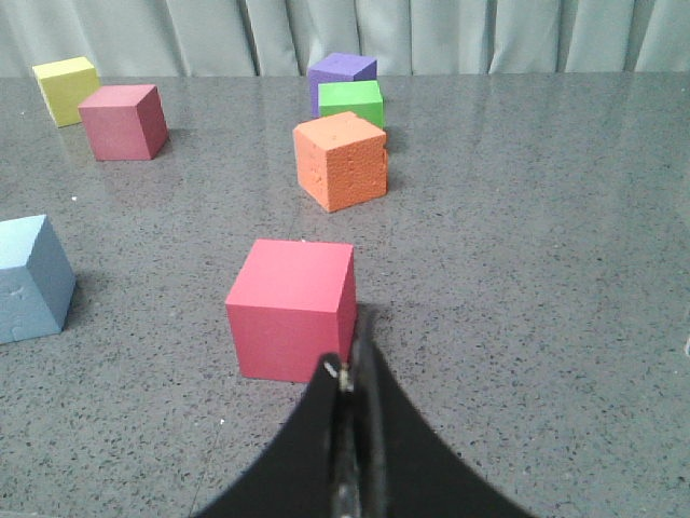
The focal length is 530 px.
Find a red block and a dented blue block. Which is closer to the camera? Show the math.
Red block: at (292, 308), depth ≈ 27.9 cm
Dented blue block: at (33, 275), depth ≈ 33.3 cm
Comparison: 27.9 < 33.3
Closer to the camera: red block
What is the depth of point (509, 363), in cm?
31.8
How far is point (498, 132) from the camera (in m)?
0.579
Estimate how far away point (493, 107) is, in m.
0.635
